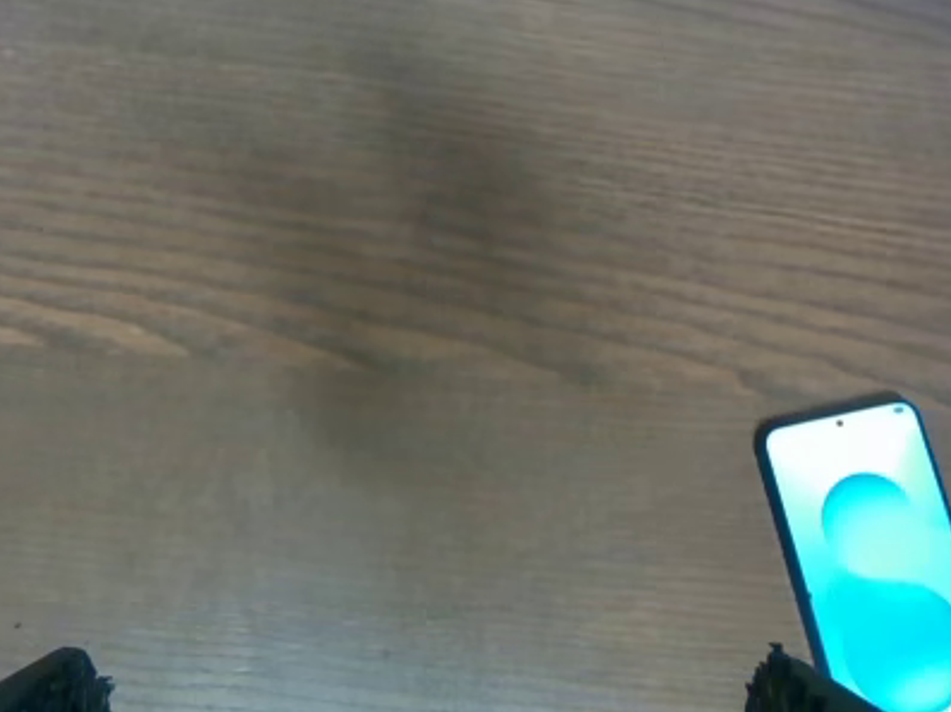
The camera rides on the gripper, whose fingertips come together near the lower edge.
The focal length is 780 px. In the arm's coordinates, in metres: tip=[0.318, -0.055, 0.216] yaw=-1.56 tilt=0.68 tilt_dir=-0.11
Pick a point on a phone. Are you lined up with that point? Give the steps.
Phone: at (892, 612)
Spot straight below the gripper: (371, 625)
Offset right in the image ~ 0.215 m
Offset up in the image ~ 0.006 m
Image right, in the arm's axes = (cos(yaw), sin(yaw)) = (cos(-1.56), sin(-1.56)) = (0.011, -1.000)
Image up, in the arm's axes = (-sin(yaw), cos(yaw)) = (1.000, 0.011)
Move = offset right * image right + offset up * image up = 0.215 * (0.011, -1.000) + 0.006 * (1.000, 0.011) = (0.008, -0.215) m
New position = tip + move = (0.318, -0.055) + (0.008, -0.215) = (0.326, -0.270) m
Length of the move = sqrt(0.008**2 + (-0.215)**2) = 0.215 m
Lined up (within 0.02 m)? 0.215 >= 0.02, so no
